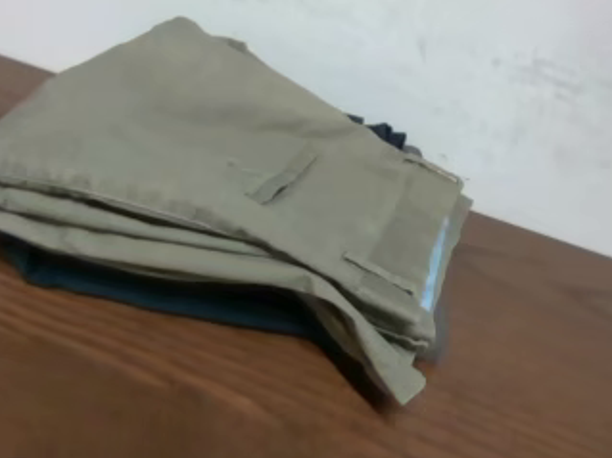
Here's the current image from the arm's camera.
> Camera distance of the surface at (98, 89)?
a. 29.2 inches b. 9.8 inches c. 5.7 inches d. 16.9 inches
d. 16.9 inches
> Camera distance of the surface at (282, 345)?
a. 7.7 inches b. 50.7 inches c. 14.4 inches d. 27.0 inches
c. 14.4 inches
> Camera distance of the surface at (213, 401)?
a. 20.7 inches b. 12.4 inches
b. 12.4 inches
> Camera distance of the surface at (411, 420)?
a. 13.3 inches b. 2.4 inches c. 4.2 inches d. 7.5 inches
a. 13.3 inches
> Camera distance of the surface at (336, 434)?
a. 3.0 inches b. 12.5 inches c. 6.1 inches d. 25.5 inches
b. 12.5 inches
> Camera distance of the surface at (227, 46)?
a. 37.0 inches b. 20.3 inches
b. 20.3 inches
